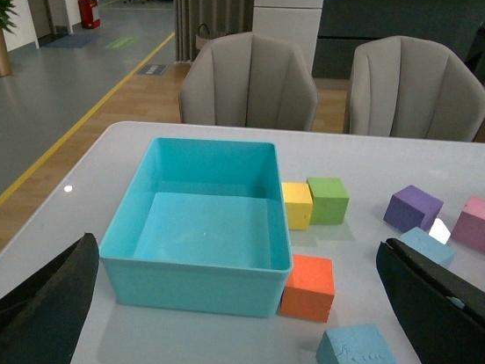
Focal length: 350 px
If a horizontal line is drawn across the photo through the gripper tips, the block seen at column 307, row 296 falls below it.
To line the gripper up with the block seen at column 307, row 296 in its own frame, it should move 12.2 centimeters to the right and 28.2 centimeters down.
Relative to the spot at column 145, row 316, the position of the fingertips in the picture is higher.
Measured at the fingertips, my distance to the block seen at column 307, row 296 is 38.1 centimeters.
